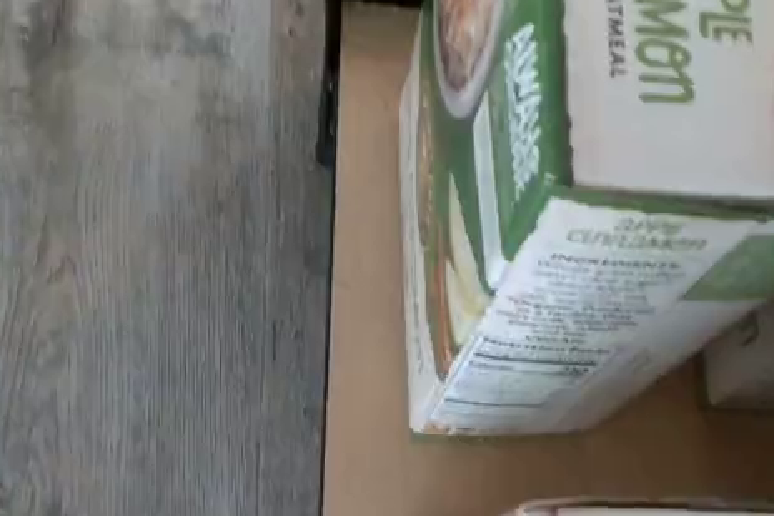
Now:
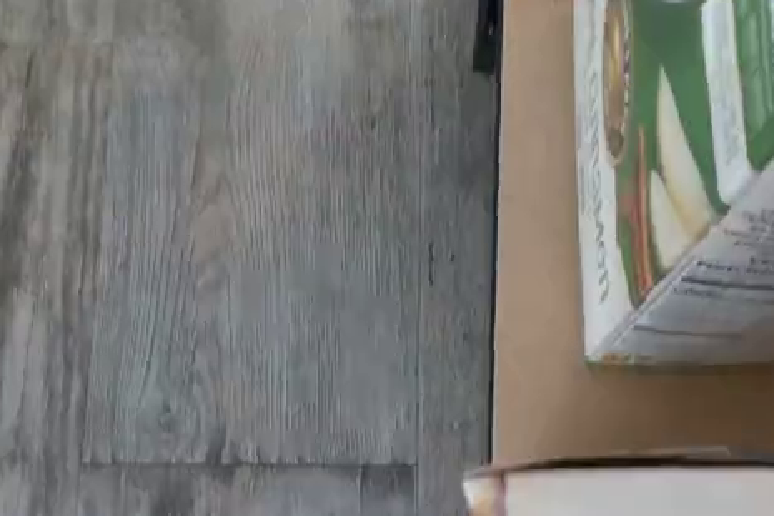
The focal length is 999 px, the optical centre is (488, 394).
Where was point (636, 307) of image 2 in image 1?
[443, 379]
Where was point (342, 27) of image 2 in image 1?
[190, 120]
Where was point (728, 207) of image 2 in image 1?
[495, 290]
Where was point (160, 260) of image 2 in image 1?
[0, 337]
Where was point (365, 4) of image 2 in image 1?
[214, 101]
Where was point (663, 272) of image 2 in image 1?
[457, 347]
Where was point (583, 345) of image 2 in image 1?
[408, 417]
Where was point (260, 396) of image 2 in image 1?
[98, 471]
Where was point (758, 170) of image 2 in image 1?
[509, 260]
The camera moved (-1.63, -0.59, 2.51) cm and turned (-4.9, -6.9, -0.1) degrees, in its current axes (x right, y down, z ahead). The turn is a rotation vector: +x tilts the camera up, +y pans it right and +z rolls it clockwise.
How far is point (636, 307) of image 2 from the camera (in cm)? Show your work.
Match in image 1: (443, 379)
Lens distortion: small
With the camera's turn undone = (443, 379) rotated by (4.9, 6.9, 0.1) degrees = (564, 293)
Parallax in x = 564 - 636 = -72 px
Pixels from centre = 564 - 488 = 76 px
Depth = (focal length * move right - pixels from centre * move ahead) / parallax = (999 * (-1.63) - 76 * 2.51) / (-72) = (-1628.37 - 190.76) / (-72) = -1819.13 / (-72) = 25.3 cm
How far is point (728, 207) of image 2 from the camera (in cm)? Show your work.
Match in image 1: (495, 290)
Lens distortion: small
With the camera's turn undone = (495, 290) rotated by (4.9, 6.9, 0.1) degrees = (617, 201)
Parallax in x = 617 - 728 = -111 px
Pixels from centre = 617 - 488 = 129 px
Depth = (focal length * move right - pixels from centre * move ahead) / parallax = (999 * (-1.63) - 129 * 2.51) / (-111) = (-1628.37 - 323.79) / (-111) = -1952.16 / (-111) = 17.6 cm
